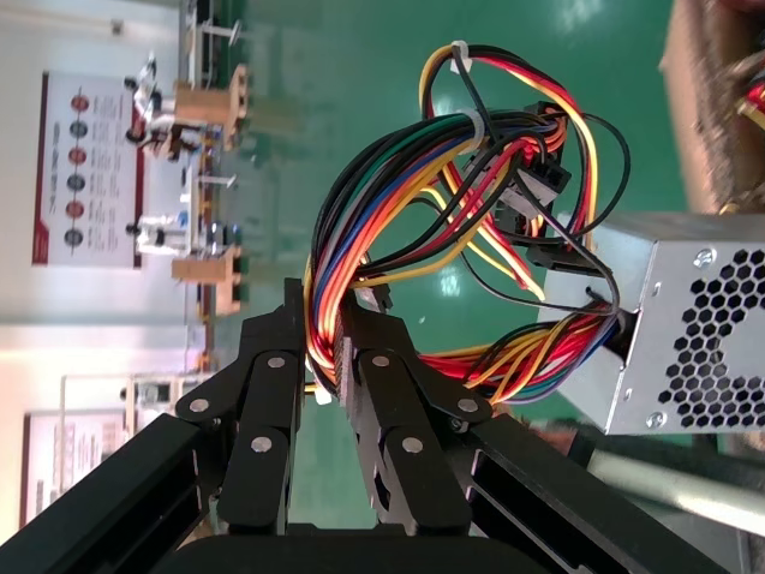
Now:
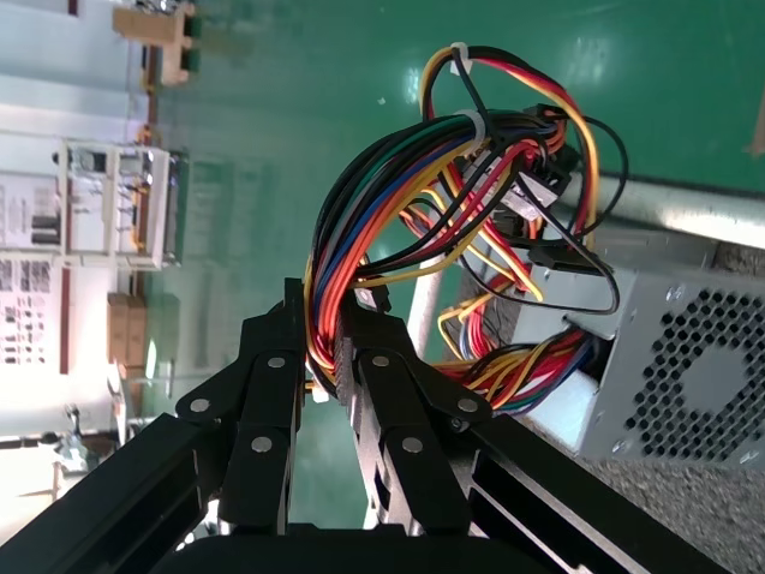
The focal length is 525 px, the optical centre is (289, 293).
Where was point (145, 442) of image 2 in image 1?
on the gripper
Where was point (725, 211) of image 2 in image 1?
[712, 495]
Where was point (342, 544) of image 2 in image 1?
on the gripper
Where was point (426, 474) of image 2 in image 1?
on the gripper
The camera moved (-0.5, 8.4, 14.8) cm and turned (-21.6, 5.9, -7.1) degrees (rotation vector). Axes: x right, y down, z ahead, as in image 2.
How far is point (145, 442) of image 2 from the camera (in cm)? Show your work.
Match in image 1: it moves with the camera, so can't triangulate
Estimated depth ≈ 9.9 cm
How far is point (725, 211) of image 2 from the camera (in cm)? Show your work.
Match in image 1: (712, 495)
Lens distortion: small
With the camera's turn undone = (712, 495) rotated by (21.6, -5.9, 7.1) degrees = (589, 322)
Shift in x = 589 - 725 = -136 px
Pixels from centre = 589 - 289 = 300 px
Depth = (focal length * move right - pixels from centre * move ahead) / shift = (525 * (-0.5) - 300 * 14.8) / (-136) = (-262.5 - 4440) / (-136) = -4702.5 / (-136) = 34.6 cm
